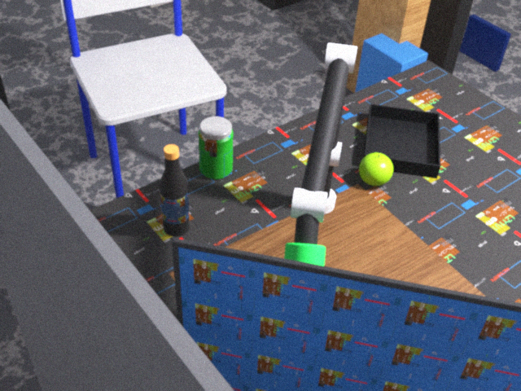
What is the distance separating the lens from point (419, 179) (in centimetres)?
168.4

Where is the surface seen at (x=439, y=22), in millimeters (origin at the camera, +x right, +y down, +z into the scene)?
(770, -746, 2878)

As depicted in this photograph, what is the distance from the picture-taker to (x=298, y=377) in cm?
103.8

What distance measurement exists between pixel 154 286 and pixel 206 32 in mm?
2227

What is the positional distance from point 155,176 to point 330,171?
1.22 metres

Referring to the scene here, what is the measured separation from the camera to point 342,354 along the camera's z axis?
973 millimetres

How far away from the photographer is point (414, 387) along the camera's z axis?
3.247 ft

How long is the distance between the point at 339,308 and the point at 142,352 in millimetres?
301

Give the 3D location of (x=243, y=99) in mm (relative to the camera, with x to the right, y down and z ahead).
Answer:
(-74, -426, 2972)

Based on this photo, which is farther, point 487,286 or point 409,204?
point 409,204

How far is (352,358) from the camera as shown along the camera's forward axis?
973 millimetres

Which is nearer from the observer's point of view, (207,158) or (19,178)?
(19,178)

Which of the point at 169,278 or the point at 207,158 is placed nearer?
the point at 169,278

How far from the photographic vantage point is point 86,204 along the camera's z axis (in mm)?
2453

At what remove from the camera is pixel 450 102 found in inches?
76.18

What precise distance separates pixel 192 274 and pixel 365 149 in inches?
34.82

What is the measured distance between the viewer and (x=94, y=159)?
2.64 m

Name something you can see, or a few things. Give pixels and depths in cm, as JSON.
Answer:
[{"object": "tray", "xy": [404, 139], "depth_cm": 179.4}, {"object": "jar", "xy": [216, 147], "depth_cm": 157.7}]
